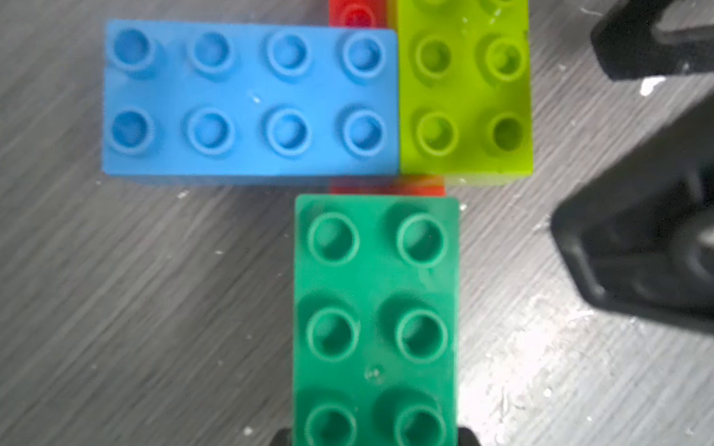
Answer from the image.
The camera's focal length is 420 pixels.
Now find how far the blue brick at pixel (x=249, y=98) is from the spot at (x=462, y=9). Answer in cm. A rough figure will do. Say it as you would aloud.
Five centimetres.
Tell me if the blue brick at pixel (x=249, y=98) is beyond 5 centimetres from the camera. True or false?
True.
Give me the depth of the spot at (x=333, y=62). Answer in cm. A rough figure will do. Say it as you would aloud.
Nine centimetres.
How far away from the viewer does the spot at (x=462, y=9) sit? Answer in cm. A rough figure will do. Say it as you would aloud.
Nine centimetres.
